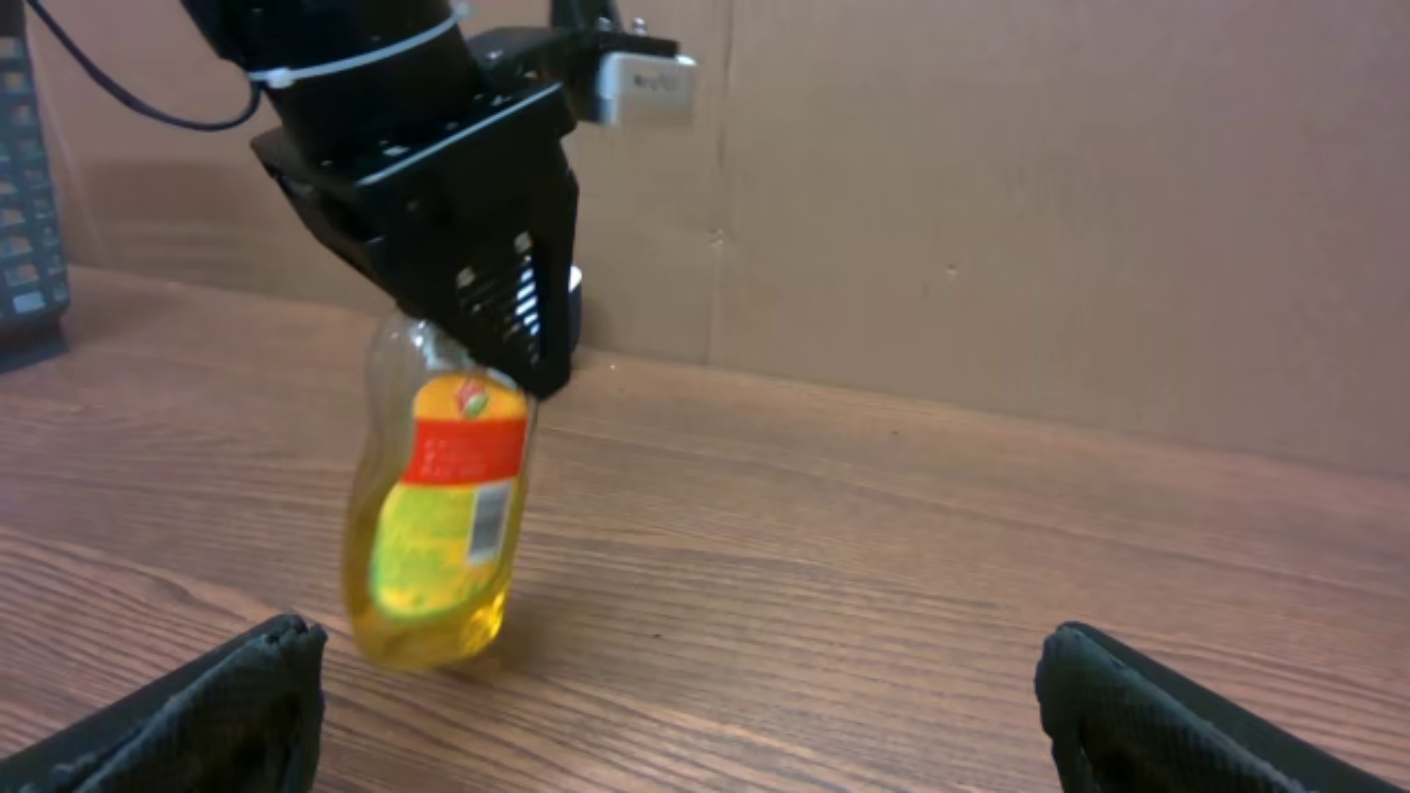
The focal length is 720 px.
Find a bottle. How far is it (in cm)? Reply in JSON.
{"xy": [437, 485], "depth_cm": 24.5}
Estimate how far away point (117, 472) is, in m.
0.45
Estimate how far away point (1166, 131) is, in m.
0.50
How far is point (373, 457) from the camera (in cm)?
24.5
